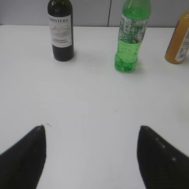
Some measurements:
How far forward is the green bottle at (131, 37), measured from the fingertips along where the gripper points (centimetres)? -> around 35.3 centimeters
For alignment with the green bottle at (131, 37), how should the TCP move sideways and vertically in the tool frame (centimetres)? -> right: 9.5 centimeters, up: 2.8 centimeters
